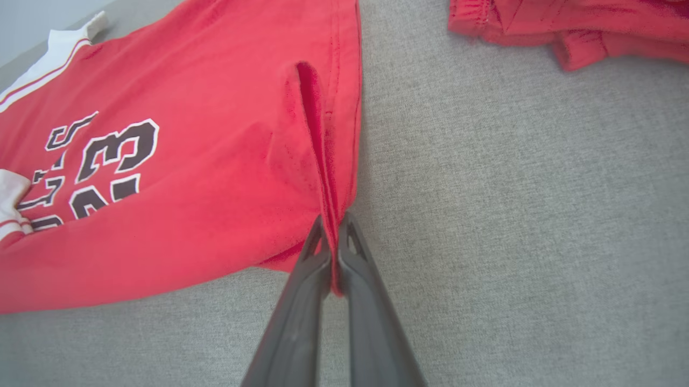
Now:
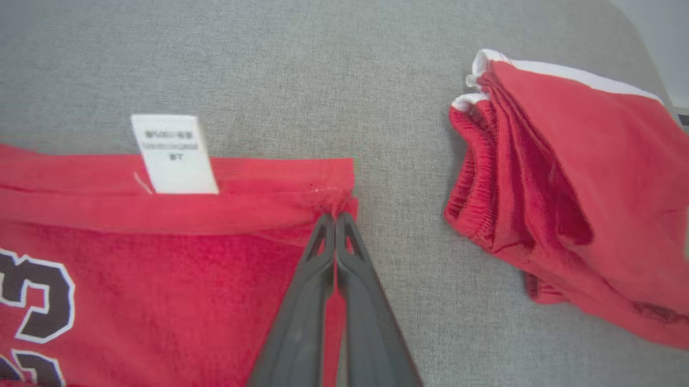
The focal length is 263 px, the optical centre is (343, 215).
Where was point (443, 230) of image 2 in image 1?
[454, 45]
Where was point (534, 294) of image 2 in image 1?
[567, 62]
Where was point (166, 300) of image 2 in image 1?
[225, 172]
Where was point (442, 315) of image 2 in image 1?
[473, 114]
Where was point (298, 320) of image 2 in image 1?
on the gripper
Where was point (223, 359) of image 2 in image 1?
[279, 202]
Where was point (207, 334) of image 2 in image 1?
[262, 187]
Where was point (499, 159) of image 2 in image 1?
out of view
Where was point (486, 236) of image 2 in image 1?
[491, 15]
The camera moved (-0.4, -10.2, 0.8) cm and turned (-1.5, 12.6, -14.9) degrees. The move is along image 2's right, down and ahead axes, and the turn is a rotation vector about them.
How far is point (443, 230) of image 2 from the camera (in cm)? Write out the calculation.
Same point in image 1: (454, 45)
Lens distortion: small
Without the rotation = (454, 45) rotated by (1.5, -12.6, 14.9) degrees = (430, 74)
Parallax in y = 74 - 230 = -156 px
Pixels from centre = 74 - 215 = -141 px
Depth = (focal length · move down - pixels from centre · move ahead) / parallax = (263 · (-10.2) - (-141) · 0.8) / (-156) = (-2682.6 - (-112.8)) / (-156) = -2569.8 / (-156) = 16.5 cm
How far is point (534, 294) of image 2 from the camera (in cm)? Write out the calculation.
Same point in image 1: (567, 62)
Lens distortion: too large to triangulate
Estimated depth ≈ 14.7 cm
